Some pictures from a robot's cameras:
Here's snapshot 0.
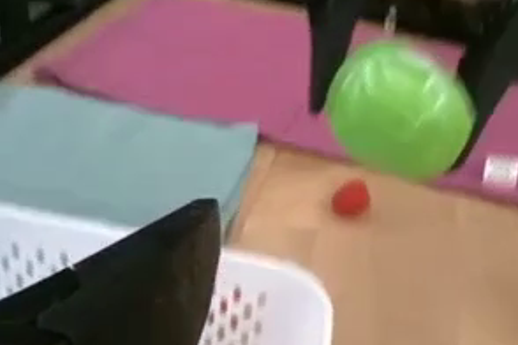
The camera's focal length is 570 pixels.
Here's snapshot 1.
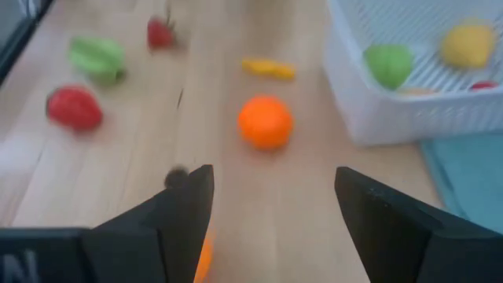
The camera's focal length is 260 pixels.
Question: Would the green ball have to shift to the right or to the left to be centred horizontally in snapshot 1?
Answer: left

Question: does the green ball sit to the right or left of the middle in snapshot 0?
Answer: right

